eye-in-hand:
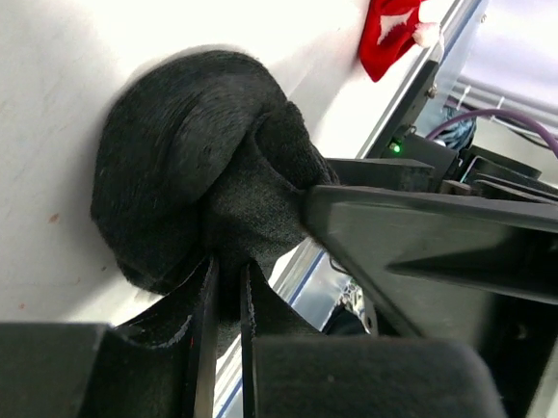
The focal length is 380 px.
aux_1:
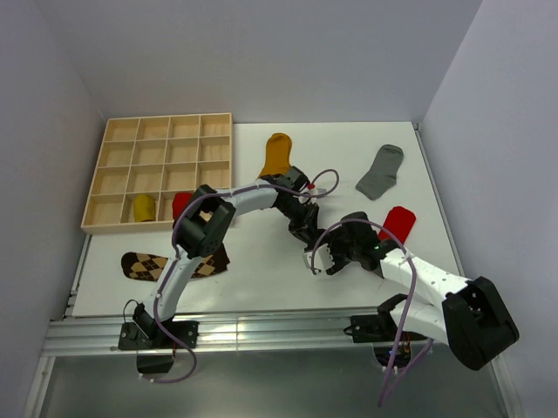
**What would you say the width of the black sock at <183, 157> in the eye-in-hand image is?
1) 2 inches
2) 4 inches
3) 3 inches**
3

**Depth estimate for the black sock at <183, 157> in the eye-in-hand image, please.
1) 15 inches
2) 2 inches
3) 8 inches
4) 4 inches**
4

